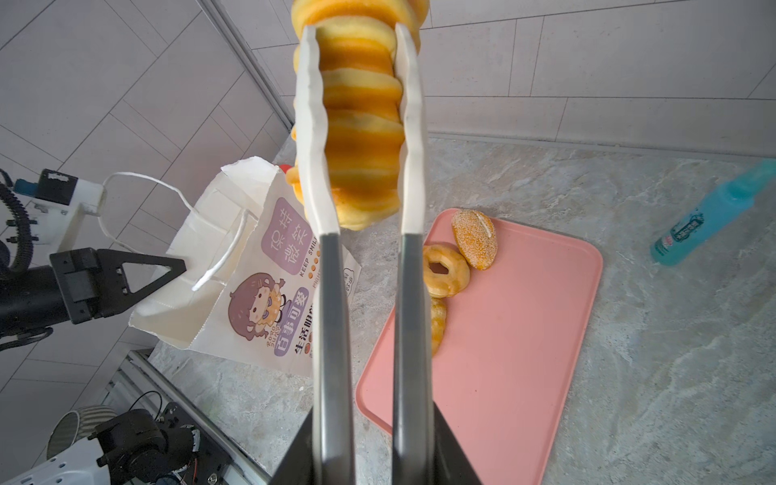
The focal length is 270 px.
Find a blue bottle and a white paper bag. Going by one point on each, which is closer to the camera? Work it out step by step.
Blue bottle: pixel (669, 253), depth ≈ 37.2 cm
White paper bag: pixel (243, 319), depth ≈ 30.4 cm
Compare the depths: 30.4 < 37.2
Closer to the camera: white paper bag
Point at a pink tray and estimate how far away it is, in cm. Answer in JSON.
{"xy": [502, 364], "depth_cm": 40.3}
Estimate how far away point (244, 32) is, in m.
0.661
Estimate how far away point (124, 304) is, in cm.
29.9
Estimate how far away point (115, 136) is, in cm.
56.0
